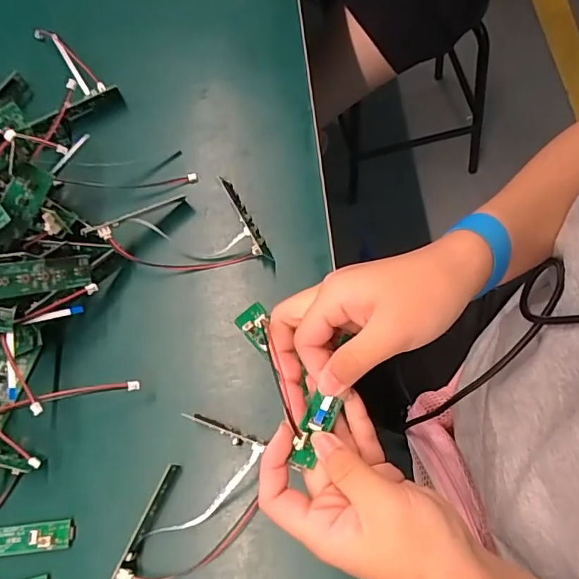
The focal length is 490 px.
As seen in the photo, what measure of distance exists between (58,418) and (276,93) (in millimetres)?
334

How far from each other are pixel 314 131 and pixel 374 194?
2.628 ft

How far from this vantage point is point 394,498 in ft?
0.77

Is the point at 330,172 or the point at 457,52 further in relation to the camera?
the point at 330,172

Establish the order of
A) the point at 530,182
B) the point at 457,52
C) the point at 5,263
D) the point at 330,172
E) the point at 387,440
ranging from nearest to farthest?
the point at 530,182
the point at 5,263
the point at 387,440
the point at 457,52
the point at 330,172

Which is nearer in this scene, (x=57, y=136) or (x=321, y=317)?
(x=321, y=317)

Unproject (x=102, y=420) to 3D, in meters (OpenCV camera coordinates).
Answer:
(-0.134, 0.096, 0.371)

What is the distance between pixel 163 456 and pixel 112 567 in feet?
0.24

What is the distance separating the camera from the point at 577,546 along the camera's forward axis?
250 mm

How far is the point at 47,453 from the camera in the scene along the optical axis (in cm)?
36.7

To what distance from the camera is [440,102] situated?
1.36 m

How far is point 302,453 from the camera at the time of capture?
265 millimetres

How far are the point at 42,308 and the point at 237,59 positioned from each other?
29.7 centimetres

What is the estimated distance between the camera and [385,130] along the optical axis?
138.4 centimetres

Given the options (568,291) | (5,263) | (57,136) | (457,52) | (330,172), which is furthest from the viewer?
(330,172)

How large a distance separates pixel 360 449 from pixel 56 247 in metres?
0.27

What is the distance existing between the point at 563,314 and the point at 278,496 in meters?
0.19

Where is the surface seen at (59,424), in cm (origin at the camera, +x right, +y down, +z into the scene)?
(-16.4, 9.9, 37.3)

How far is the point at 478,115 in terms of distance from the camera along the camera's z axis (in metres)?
1.09

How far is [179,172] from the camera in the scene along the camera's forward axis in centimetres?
44.5

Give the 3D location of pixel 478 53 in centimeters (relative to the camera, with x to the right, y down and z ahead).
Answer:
(36.8, -45.5, 92.5)

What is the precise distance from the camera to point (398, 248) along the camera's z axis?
129.4 cm

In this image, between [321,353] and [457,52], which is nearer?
[321,353]
